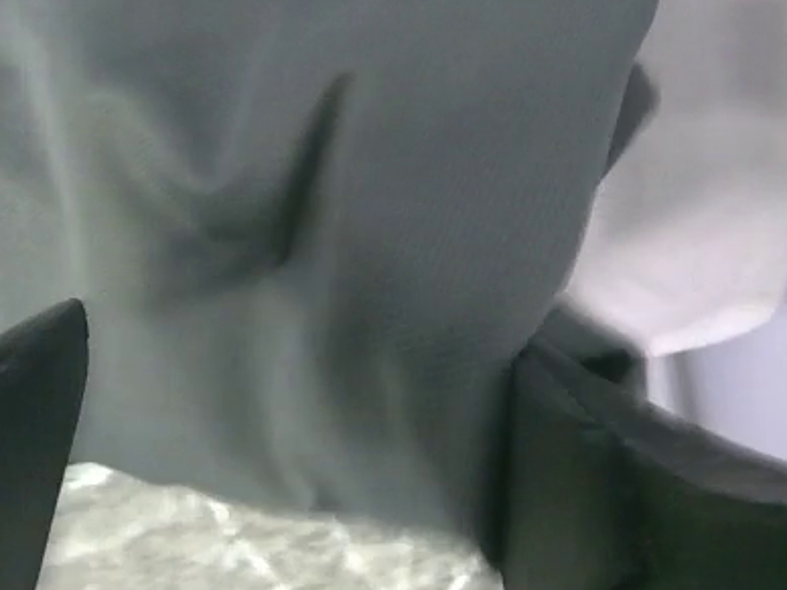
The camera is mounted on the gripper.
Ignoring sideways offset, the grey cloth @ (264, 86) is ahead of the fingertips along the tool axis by 6 centimetres.
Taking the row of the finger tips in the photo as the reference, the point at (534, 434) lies below it.
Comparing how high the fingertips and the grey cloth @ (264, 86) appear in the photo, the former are lower.
